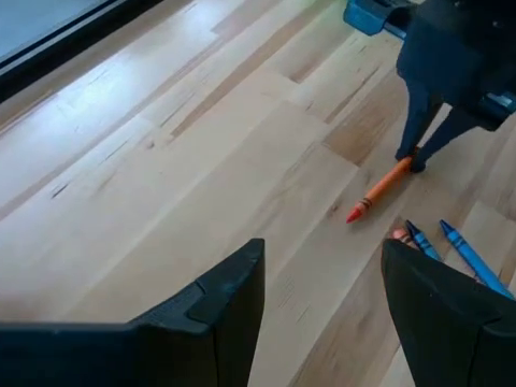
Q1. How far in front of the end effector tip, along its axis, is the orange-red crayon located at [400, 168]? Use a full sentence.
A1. Only counting the approach direction, the orange-red crayon located at [400, 168] is forward of the fingertip plane by 167 mm.

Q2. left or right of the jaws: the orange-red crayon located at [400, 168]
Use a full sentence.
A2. To reach the orange-red crayon located at [400, 168], the hand has to go right.

